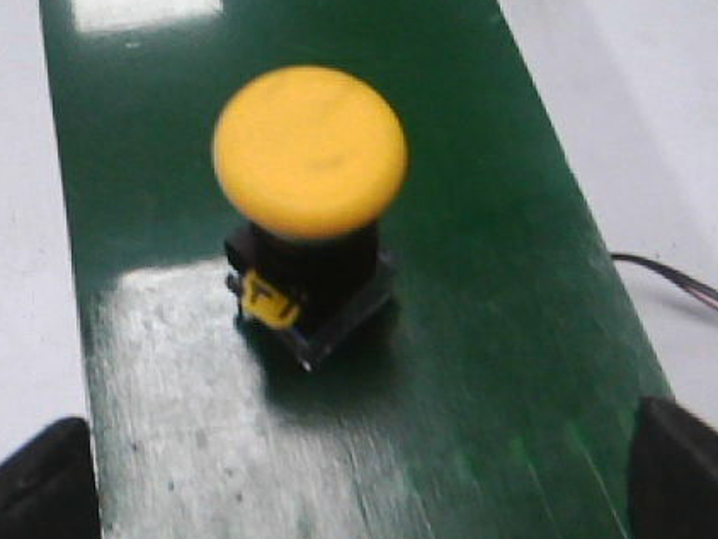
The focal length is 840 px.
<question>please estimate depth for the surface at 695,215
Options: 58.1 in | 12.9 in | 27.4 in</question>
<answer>12.9 in</answer>
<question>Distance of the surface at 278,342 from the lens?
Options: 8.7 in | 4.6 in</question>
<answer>8.7 in</answer>
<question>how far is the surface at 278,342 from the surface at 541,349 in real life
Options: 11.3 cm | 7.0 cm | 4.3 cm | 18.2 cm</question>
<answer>7.0 cm</answer>
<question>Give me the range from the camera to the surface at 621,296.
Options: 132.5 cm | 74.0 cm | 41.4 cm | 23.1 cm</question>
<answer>23.1 cm</answer>
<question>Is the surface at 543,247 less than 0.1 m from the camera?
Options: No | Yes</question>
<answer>No</answer>
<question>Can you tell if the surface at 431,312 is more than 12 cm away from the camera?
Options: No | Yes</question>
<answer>Yes</answer>
